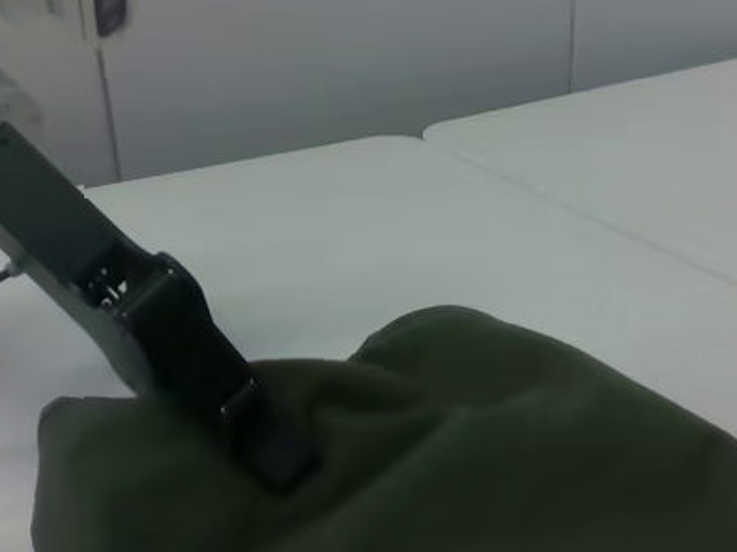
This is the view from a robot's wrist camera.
Input: Checking: how far is point column 275, row 264 from my camera right now?
Output: 63.7 cm
Input: what depth is point column 485, row 345 at
Output: 48.1 cm
Input: Range to point column 708, row 504?
Output: 38.9 cm
Input: Measure point column 485, row 345 to point column 64, row 433, straight line.
Output: 17.6 cm
Input: What's the camera's distance to point column 726, row 8?
Output: 103.7 cm
Input: How much distance lies between point column 249, row 19 and point column 275, row 264, point to point?
Output: 32.0 cm
Input: Depth to point column 249, row 19, please.
Output: 88.8 cm
Input: Does point column 64, row 433 lie beyond 80 cm of the camera?
Output: nope
